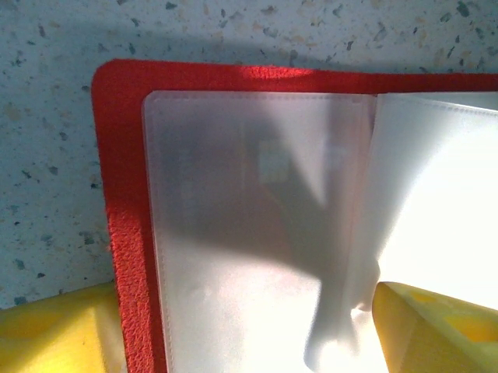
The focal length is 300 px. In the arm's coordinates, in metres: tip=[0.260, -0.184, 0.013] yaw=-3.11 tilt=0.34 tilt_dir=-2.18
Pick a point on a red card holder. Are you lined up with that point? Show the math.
Red card holder: at (124, 225)
Going straight down, the gripper lands at: (253, 297)
Offset right in the picture: about -0.032 m
Offset up in the picture: about 0.030 m
Picture right, in the arm's axes = (cos(yaw), sin(yaw)) = (cos(-3.11), sin(-3.11)) = (-1.000, -0.032)
Picture up, in the arm's axes = (-sin(yaw), cos(yaw)) = (0.032, -1.000)
Move = offset right * picture right + offset up * picture up = -0.032 * (-1.000, -0.032) + 0.030 * (0.032, -1.000) = (0.033, -0.029) m
Goal = tip + move = (0.260, -0.184) + (0.033, -0.029) = (0.293, -0.213) m
Length of the move = sqrt(0.033^2 + (-0.029)^2) = 0.044 m
Lined up (within 0.02 m)? 0.044 >= 0.02, so no
